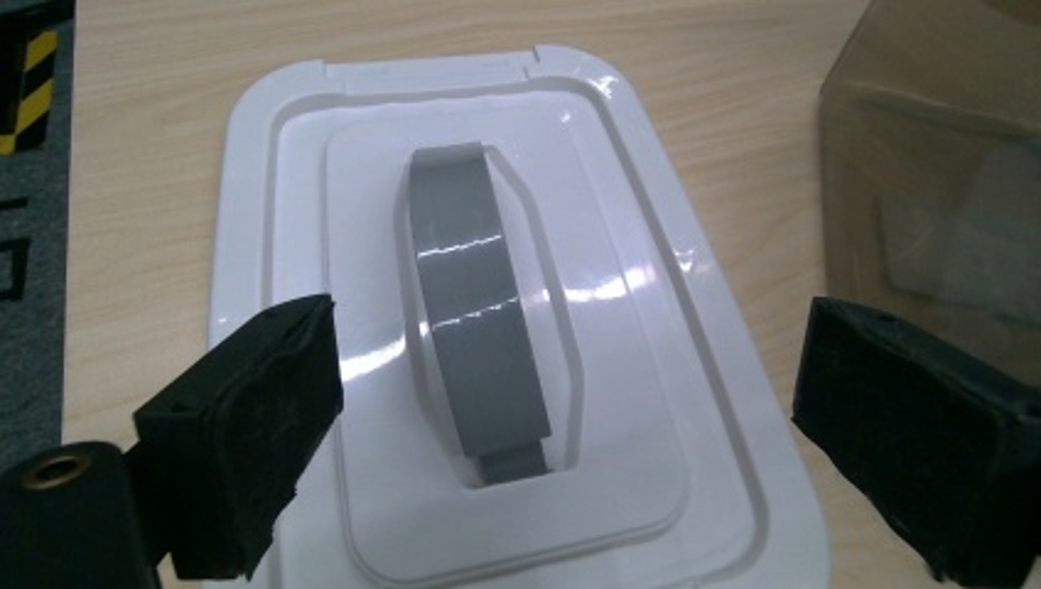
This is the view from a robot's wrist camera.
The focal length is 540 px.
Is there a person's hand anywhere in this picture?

No, there isn't.

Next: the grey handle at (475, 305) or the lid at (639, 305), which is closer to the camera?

grey handle

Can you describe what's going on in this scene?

A glossy white plastic lid with a grey handle lies on a light wood-grain table, with two black gripper fingers on either side of the view. A brownish, see-through-looking container stands on the right. At the far left, past the table's edge, there is a dark grey floor and some yellow-and-black striped marking.

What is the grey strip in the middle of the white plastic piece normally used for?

Lifting or carrying it.

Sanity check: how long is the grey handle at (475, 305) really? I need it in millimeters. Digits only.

99

